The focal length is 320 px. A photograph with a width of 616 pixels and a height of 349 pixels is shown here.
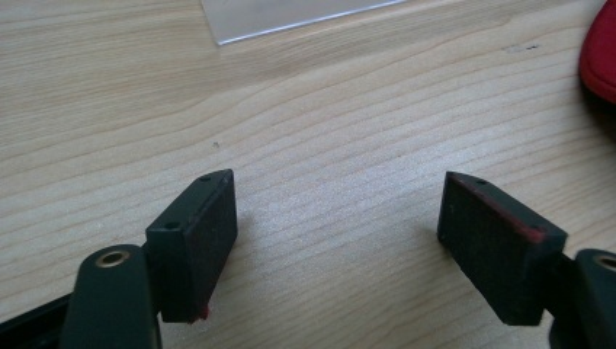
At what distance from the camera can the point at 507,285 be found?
0.09 m

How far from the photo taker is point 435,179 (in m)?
0.17

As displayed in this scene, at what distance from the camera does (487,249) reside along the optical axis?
9.2cm

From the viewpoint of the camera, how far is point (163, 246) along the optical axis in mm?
72

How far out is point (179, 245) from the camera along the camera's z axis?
72mm

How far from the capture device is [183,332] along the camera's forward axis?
0.13 metres

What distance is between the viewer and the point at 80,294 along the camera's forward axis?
5.9 centimetres

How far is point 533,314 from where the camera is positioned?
8.2 cm

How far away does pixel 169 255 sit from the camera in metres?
0.07
